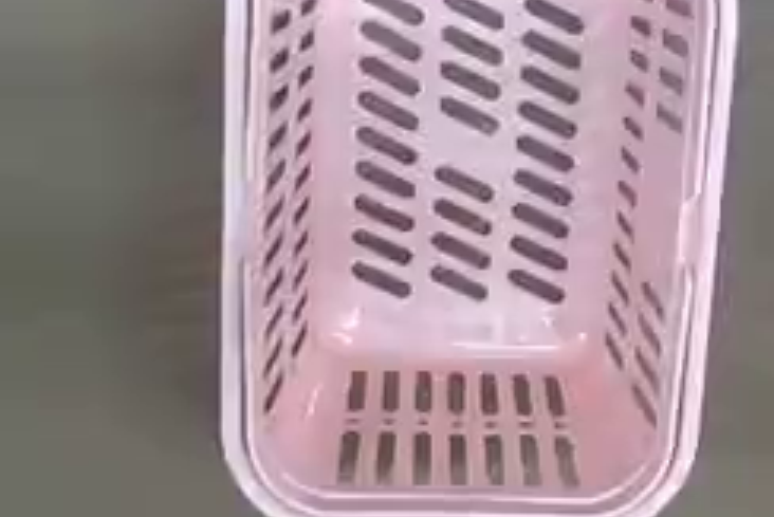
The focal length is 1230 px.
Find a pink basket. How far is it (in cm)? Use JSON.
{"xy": [477, 71], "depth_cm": 63.3}
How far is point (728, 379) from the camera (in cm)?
68.3
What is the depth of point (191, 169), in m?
0.63
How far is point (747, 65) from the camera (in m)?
0.65
